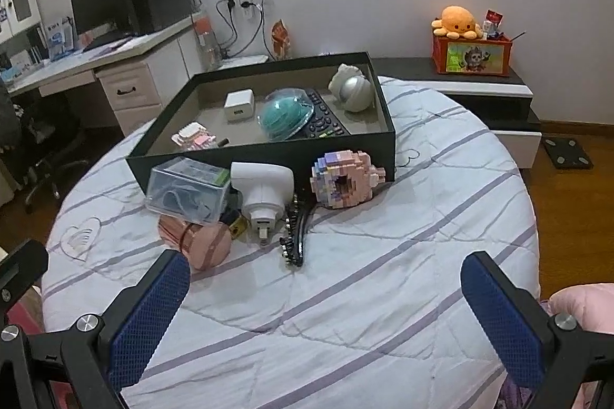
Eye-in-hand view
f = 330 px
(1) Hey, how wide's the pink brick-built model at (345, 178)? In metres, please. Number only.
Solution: 0.07
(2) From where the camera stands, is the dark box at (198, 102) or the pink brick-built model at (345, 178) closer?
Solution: pink brick-built model
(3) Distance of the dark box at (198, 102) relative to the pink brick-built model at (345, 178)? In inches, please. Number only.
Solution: 13
